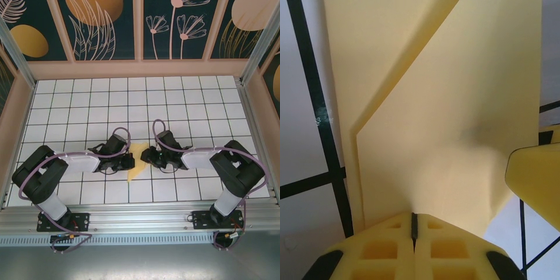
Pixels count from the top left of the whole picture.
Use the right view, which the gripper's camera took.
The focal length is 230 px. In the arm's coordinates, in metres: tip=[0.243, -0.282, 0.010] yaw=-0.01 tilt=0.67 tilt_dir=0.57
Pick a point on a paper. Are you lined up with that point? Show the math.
Paper: pixel (453, 116)
Going straight down, the gripper lands at: (414, 225)
Gap right in the image ~ 0.019 m
Gap up in the image ~ 0.044 m
Image right, in the arm's axes = (cos(yaw), sin(yaw)) = (cos(-0.01), sin(-0.01)) = (1.000, -0.010)
Image up, in the arm's axes = (-sin(yaw), cos(yaw)) = (0.010, 1.000)
Move = gap right * image right + gap up * image up = 0.019 * (1.000, -0.010) + 0.044 * (0.010, 1.000) = (0.019, 0.044) m
Goal = tip + move = (0.243, -0.282) + (0.019, 0.044) = (0.262, -0.238) m
Length of the move = sqrt(0.019**2 + 0.044**2) = 0.048 m
Lined up (within 0.02 m)? 0.048 >= 0.02, so no
